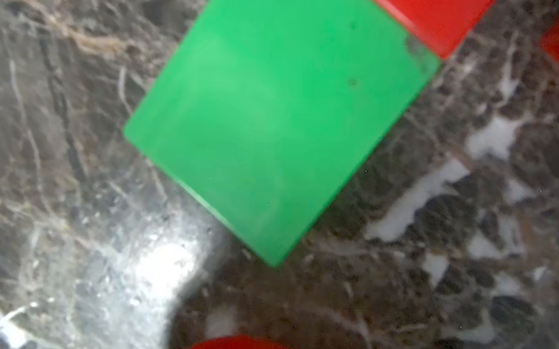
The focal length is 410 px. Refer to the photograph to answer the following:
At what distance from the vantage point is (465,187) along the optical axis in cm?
9.0

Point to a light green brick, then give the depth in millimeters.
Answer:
[279, 83], 60 millimeters

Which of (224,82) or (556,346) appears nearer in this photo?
(224,82)

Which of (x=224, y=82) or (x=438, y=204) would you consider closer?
(x=224, y=82)

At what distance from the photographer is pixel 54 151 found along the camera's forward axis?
0.336ft

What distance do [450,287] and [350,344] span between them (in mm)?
26

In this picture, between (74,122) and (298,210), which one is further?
(74,122)

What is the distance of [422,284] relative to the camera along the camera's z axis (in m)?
0.096

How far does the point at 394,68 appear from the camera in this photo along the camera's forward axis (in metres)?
0.057

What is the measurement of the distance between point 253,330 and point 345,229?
0.033 meters

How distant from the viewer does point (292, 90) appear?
0.197 ft

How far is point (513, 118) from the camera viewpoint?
0.086 meters

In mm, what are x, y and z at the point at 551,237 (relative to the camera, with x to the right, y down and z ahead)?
(59, 13, 89)

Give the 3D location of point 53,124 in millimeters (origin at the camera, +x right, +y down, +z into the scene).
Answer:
(-55, -12, 101)

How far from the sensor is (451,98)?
87 millimetres

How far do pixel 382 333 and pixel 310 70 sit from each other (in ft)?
0.217

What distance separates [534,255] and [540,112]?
29 millimetres

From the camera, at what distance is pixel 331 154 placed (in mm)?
61
